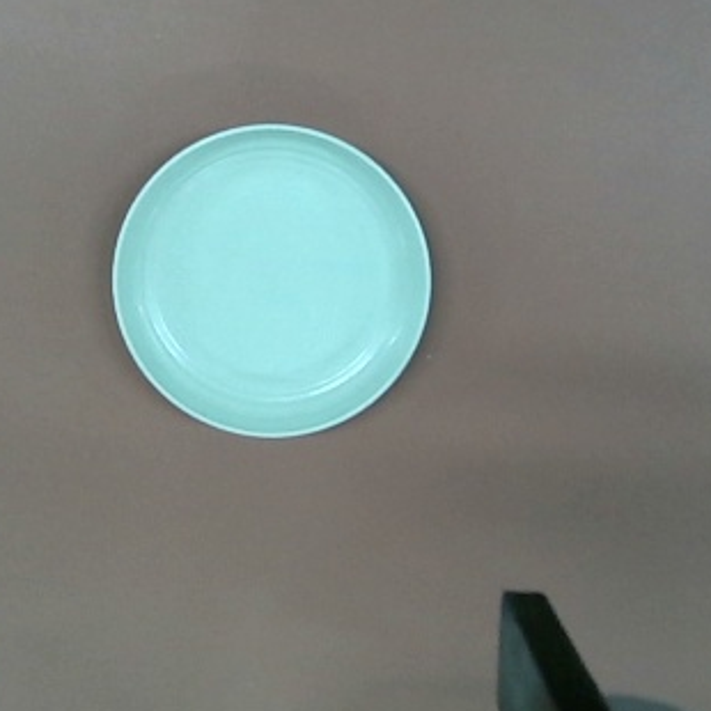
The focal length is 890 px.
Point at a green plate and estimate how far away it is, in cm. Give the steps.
Position in the image: (271, 278)
Endpoints: (113, 280), (430, 280)
Size in pixels = 430 − 113 = 317 px
Physical size ≈ 20.0 cm
Distance from the camera = focal length × physical size / size in pixels = 890 × 20.0 / 317 = 56.2 cm
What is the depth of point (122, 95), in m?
0.560
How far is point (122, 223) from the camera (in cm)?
57.6
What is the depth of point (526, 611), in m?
0.139
